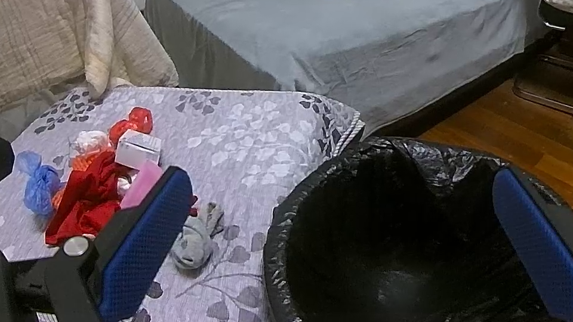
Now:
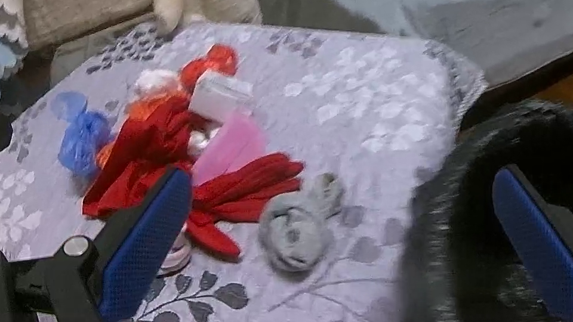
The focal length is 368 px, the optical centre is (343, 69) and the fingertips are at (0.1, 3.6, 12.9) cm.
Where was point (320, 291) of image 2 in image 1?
[208, 283]
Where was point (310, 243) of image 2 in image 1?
[194, 248]
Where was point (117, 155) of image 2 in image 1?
[66, 198]
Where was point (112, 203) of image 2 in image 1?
[66, 233]
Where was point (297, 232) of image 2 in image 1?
[186, 241]
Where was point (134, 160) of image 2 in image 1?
[79, 201]
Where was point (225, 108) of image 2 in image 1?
[140, 159]
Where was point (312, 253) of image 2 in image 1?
[197, 255]
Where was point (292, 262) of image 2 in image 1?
[185, 261]
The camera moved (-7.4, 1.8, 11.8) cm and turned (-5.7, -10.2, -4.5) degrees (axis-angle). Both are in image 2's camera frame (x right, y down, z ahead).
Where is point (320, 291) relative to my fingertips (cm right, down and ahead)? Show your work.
Match in image 1: (208, 283)
Lens distortion: too large to triangulate
Depth: about 21.8 cm
Right of the camera: about -1.6 cm
Down from the camera: about 15.2 cm
Offset = (right, down, depth) - fingertips = (-1.6, 15.2, 21.8) - (0.1, 3.6, 12.9) = (-1.7, 11.6, 8.9) cm
Between the fingers? no
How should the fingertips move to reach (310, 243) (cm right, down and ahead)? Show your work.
Match in image 1: (194, 248)
Lens distortion: too large to triangulate
Depth: about 21.7 cm
Right of the camera: about -2.1 cm
Down from the camera: about 11.2 cm
Offset = (right, down, depth) - fingertips = (-2.1, 11.2, 21.7) - (0.1, 3.6, 12.9) = (-2.2, 7.6, 8.8) cm
Between the fingers? no
